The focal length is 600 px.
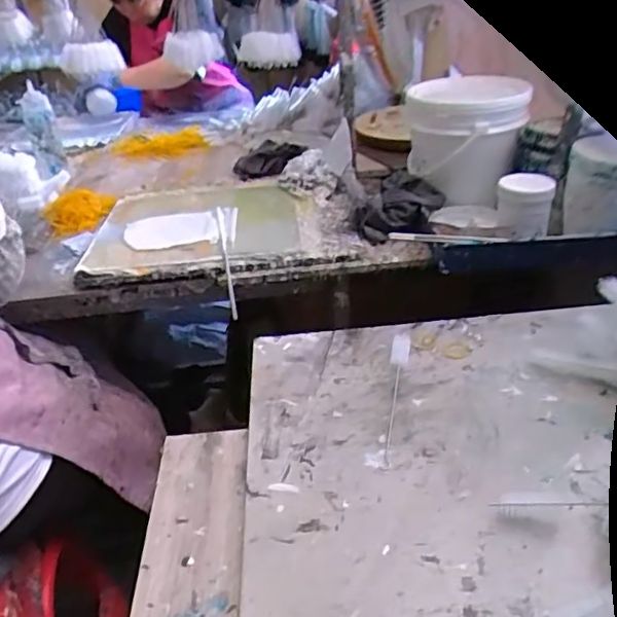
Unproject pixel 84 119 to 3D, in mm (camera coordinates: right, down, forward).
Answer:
(-774, -653, 2089)

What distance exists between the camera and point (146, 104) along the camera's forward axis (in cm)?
236.0

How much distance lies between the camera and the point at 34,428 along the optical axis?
0.728 meters

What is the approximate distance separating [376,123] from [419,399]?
1022mm

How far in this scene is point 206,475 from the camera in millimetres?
550

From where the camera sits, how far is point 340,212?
1088 mm

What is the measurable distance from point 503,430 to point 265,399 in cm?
23.6

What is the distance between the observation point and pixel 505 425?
1.864ft

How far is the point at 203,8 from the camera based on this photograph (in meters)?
2.403

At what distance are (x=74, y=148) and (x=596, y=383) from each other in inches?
60.31

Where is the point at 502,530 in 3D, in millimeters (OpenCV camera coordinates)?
(149, 170, 464)

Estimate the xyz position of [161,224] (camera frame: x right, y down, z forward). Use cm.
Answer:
(-26.1, -14.9, 107.5)

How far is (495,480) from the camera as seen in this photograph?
50.8 centimetres

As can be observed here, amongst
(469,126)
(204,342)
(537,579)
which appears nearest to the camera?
(537,579)

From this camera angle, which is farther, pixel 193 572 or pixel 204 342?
pixel 204 342

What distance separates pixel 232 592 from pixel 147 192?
0.997 meters

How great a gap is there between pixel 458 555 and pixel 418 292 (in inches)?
33.08

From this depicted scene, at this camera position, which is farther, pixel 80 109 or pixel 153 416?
pixel 80 109

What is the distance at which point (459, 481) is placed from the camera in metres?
0.512

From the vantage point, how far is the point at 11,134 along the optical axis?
1981 millimetres

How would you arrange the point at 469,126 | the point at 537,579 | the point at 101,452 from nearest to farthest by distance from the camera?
the point at 537,579
the point at 101,452
the point at 469,126

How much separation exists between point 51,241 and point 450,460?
2.865 feet

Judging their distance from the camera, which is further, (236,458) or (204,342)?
(204,342)
